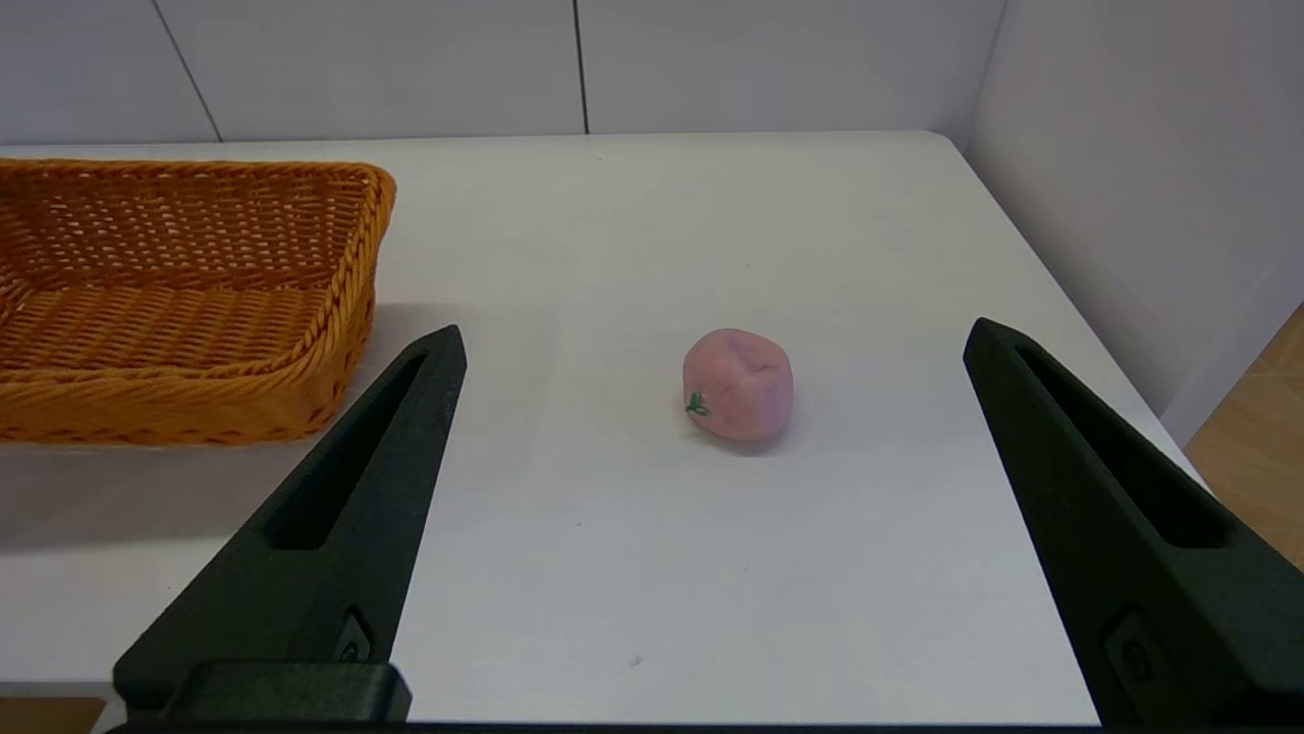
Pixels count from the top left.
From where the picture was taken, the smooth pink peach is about thirty-five centimetres away.
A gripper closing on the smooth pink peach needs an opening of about six centimetres.
